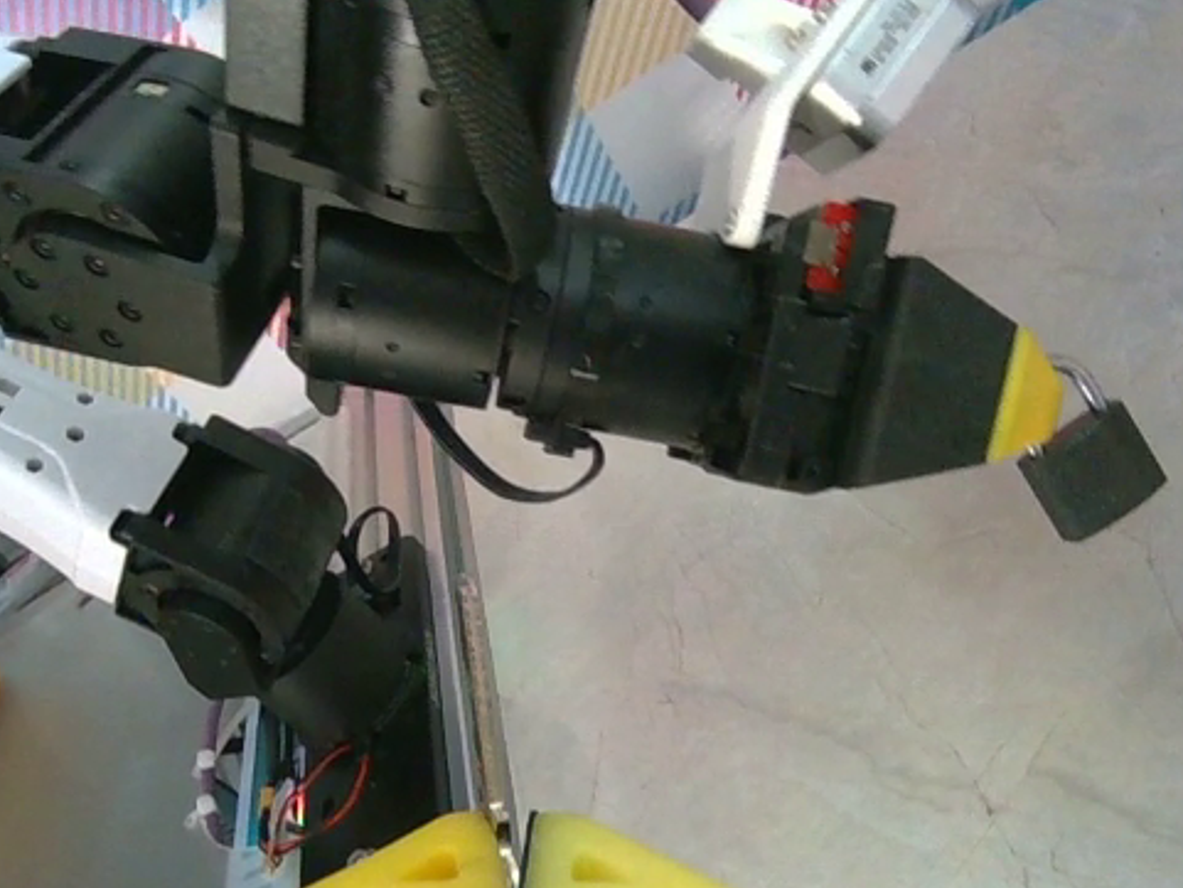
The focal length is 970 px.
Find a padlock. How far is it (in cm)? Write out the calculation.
Position in the image: (1093, 473)
Edge pixels: (1027, 477), (1129, 413)
Size in pixels = √((1129 − 1027)² + (477 − 413)²) = 120 px
Actual size ≈ 3.2 cm
Depth = focal length × actual size / size in pixels = 970 × 3.2 / 120 = 25.9 cm
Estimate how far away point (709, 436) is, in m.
0.244
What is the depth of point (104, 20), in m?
0.524
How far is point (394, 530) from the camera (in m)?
0.488
